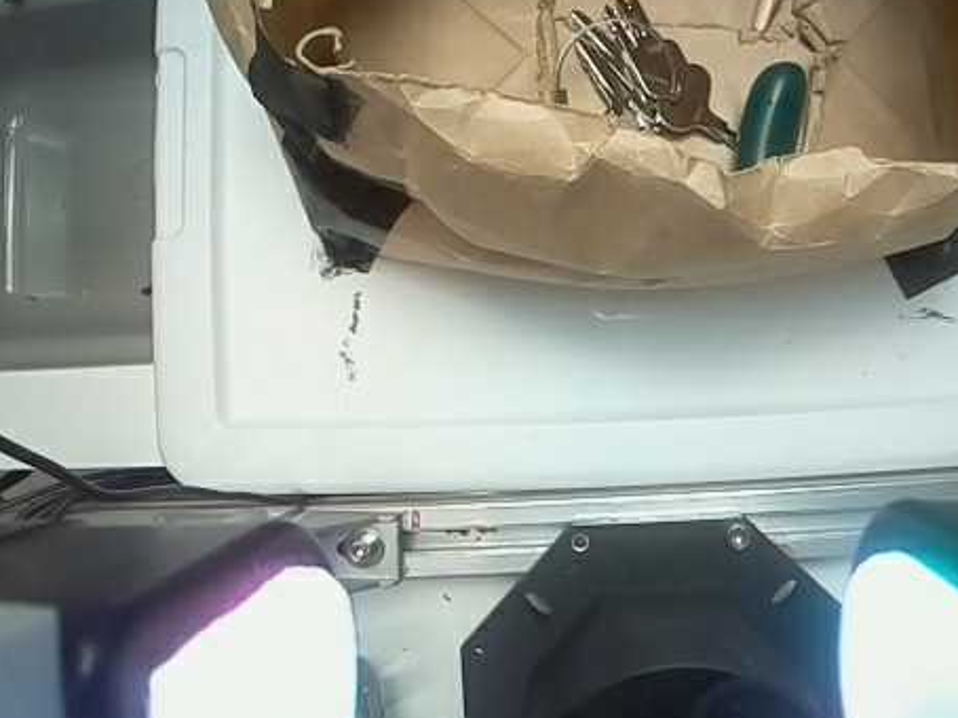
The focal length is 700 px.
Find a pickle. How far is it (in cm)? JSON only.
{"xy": [769, 115], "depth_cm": 26.9}
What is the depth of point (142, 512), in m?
0.284
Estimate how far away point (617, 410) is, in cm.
27.8
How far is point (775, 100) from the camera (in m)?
0.267
